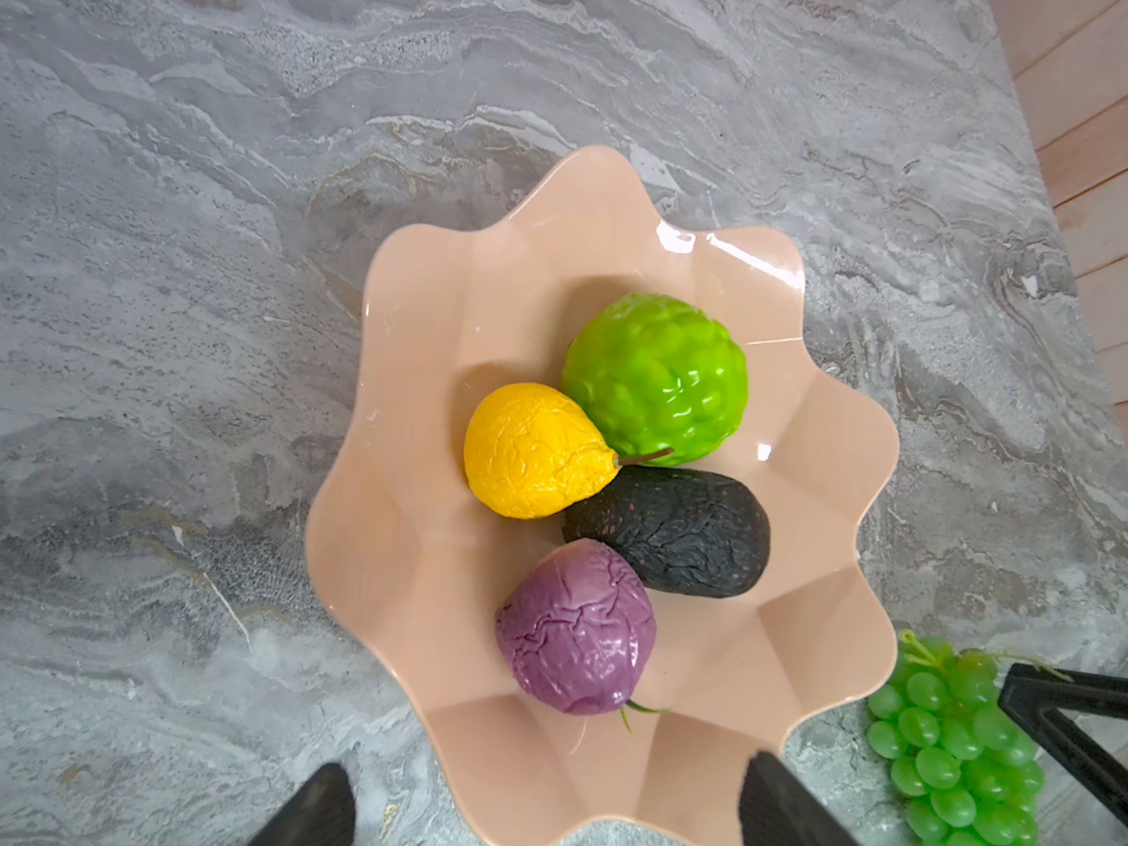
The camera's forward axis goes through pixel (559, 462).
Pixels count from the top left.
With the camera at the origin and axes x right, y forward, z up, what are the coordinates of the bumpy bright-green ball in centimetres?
(3.9, 19.6, 3.7)
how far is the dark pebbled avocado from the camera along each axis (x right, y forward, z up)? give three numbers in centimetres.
(5.6, 21.6, -1.5)
